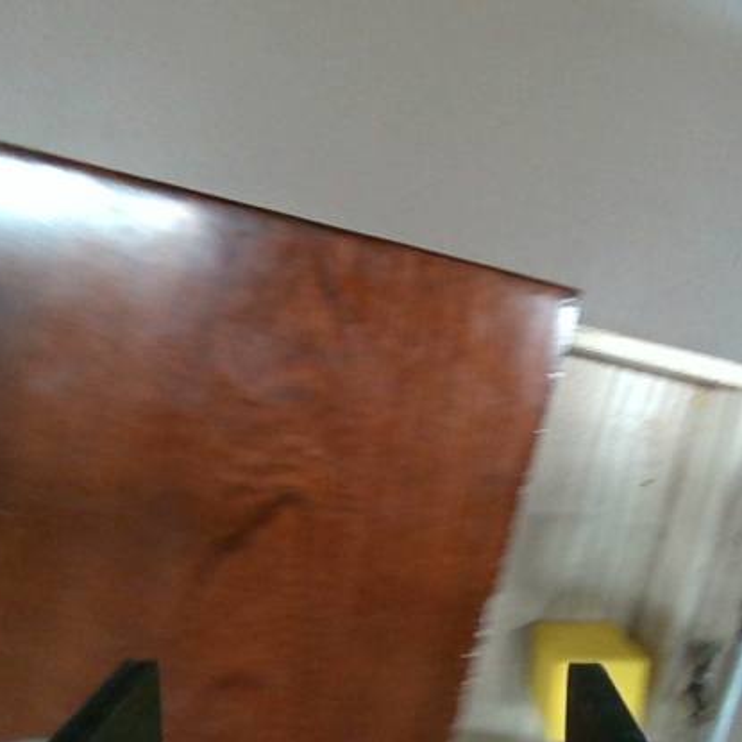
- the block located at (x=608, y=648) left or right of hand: Right
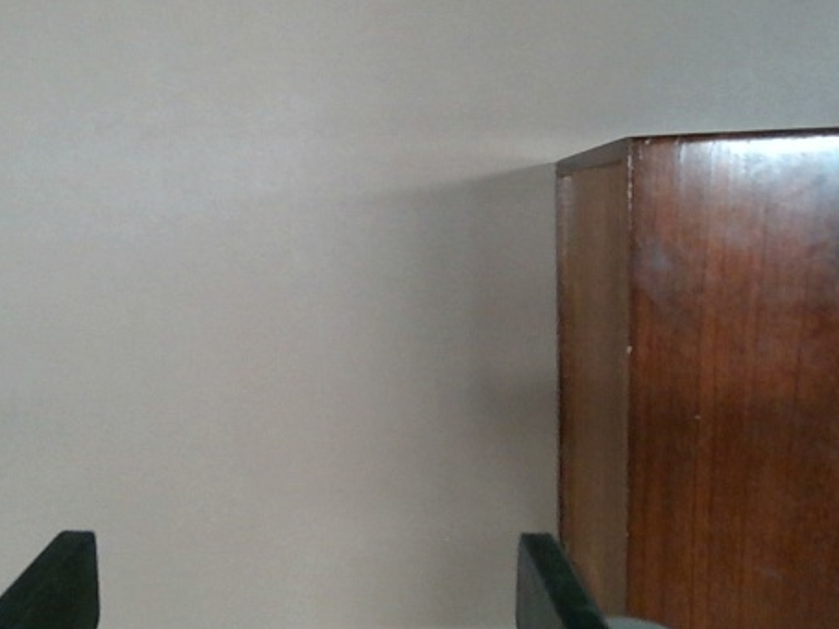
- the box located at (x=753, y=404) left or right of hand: Right
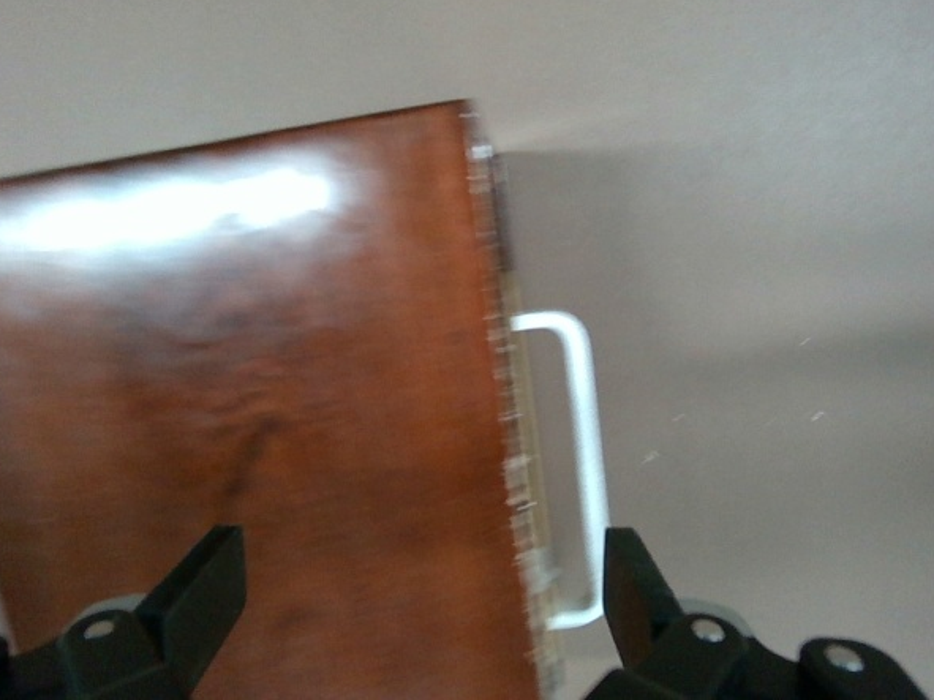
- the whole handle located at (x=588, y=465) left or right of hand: Right
